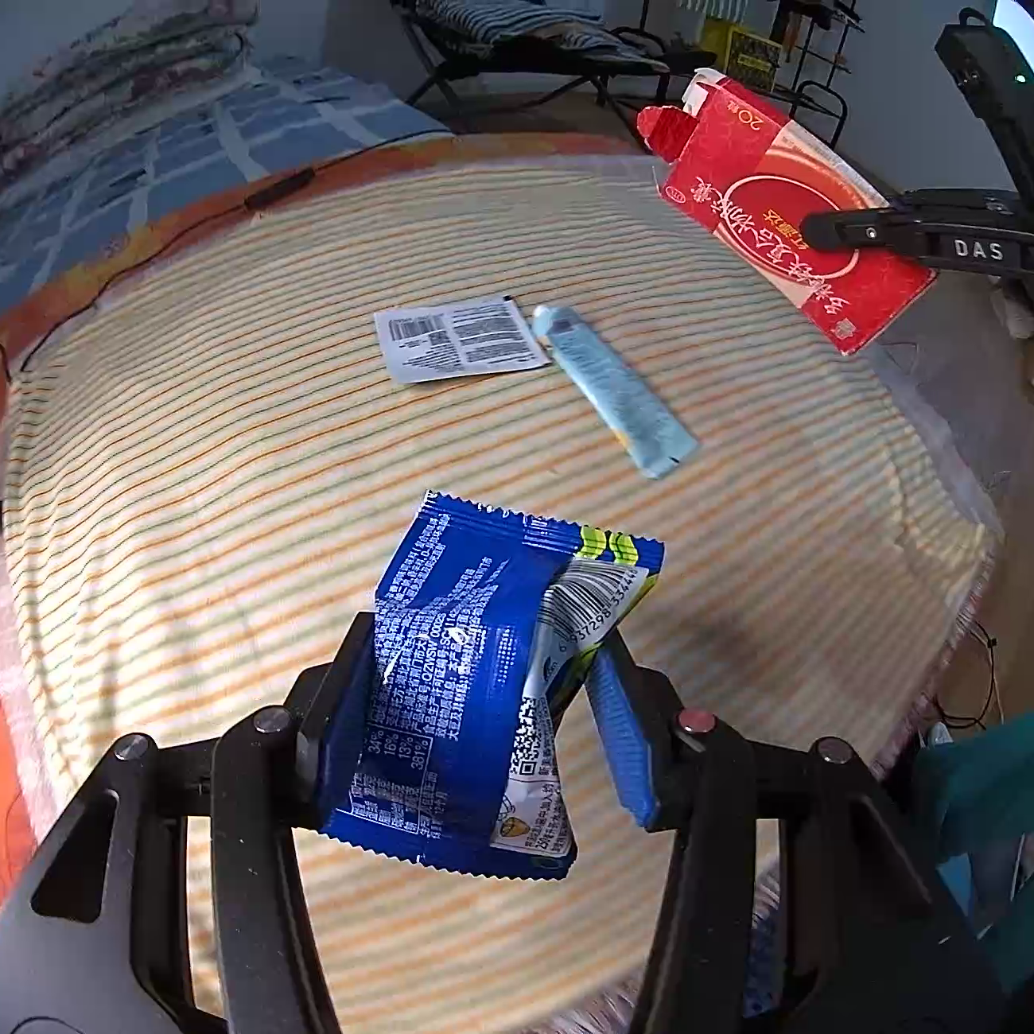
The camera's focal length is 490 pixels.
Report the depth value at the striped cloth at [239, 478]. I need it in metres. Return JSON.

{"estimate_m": 0.202}

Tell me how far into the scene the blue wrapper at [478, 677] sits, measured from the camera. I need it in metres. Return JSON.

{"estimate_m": 0.093}

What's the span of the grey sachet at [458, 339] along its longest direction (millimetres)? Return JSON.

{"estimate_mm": 80}

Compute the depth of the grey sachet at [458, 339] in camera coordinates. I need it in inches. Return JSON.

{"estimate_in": 9.6}

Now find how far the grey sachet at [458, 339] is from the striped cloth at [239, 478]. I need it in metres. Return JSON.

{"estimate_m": 0.129}

